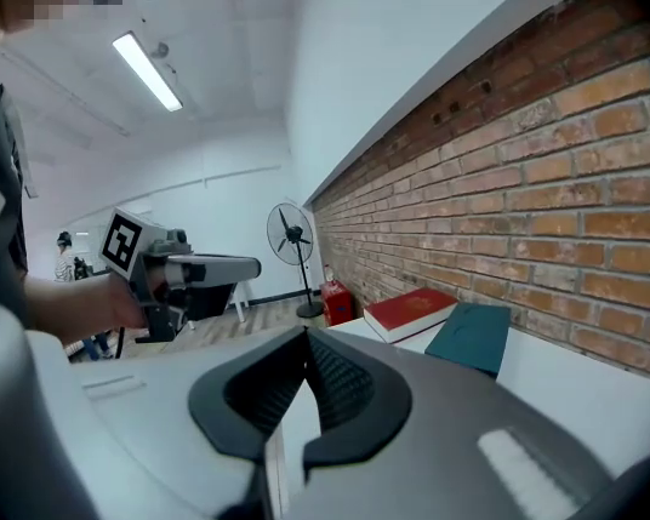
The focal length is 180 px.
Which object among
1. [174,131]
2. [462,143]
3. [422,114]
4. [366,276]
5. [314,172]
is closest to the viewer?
[462,143]

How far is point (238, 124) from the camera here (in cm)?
229.5

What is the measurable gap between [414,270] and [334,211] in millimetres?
1100

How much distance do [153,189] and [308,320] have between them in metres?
3.20

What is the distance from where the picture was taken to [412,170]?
638mm

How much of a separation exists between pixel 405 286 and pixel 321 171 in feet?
3.29

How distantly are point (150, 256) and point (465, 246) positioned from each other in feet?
2.37

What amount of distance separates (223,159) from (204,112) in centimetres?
90.4

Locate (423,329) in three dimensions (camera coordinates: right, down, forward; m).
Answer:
(0.289, 0.206, 0.501)

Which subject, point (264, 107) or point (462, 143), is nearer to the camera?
point (462, 143)

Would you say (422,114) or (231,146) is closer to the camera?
(422,114)

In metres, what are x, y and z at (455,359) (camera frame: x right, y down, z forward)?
(0.247, 0.192, 0.296)

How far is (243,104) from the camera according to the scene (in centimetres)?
212.0

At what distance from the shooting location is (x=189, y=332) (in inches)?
83.82

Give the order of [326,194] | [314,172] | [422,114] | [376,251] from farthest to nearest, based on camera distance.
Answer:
1. [326,194]
2. [314,172]
3. [376,251]
4. [422,114]

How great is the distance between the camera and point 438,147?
490 mm

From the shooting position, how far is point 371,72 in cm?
44.6

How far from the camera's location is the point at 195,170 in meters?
2.27

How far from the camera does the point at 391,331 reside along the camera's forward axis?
0.48 meters

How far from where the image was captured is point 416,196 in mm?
664

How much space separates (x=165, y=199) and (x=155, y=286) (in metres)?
3.30

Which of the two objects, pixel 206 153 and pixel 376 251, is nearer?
pixel 376 251

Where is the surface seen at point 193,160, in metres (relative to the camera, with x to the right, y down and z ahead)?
(-2.092, -1.554, 2.230)
